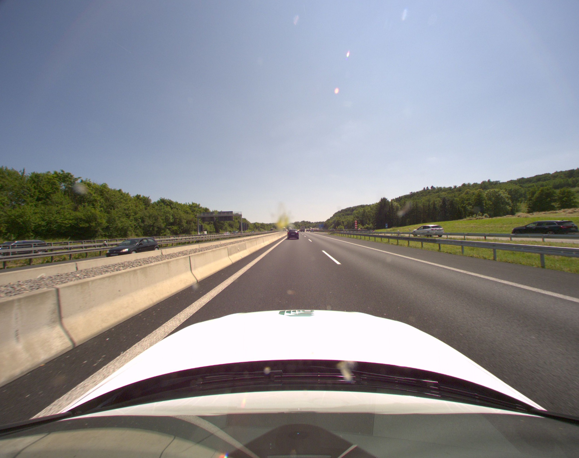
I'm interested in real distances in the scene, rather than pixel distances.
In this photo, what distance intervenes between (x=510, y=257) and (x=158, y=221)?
230ft

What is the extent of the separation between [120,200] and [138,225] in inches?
284

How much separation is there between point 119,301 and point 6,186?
2050 inches

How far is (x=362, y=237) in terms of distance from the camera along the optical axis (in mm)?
32507

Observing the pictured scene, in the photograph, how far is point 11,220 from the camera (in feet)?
102

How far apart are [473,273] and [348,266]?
158 inches

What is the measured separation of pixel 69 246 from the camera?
699 inches

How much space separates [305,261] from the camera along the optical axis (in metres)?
10.3

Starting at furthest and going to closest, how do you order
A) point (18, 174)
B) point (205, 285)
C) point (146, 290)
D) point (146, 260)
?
1. point (18, 174)
2. point (146, 260)
3. point (205, 285)
4. point (146, 290)

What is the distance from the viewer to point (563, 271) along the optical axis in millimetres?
7068

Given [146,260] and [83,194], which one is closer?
[146,260]

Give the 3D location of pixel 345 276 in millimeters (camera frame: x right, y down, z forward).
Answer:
(1623, 1516, 6803)

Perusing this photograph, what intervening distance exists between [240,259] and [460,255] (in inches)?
452

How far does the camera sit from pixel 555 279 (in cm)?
610

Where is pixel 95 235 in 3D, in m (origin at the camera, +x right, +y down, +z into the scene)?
(-38.46, 1.47, 42.04)

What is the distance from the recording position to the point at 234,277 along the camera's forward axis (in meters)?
7.00

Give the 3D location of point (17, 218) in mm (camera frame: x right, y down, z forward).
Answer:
(-39323, -1293, 30920)

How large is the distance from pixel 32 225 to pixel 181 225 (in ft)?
134

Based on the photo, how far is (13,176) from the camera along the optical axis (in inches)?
1551

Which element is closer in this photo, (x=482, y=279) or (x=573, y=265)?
(x=482, y=279)

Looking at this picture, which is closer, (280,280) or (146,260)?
(280,280)

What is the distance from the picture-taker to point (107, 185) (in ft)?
166

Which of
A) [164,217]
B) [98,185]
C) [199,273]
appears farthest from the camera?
[164,217]
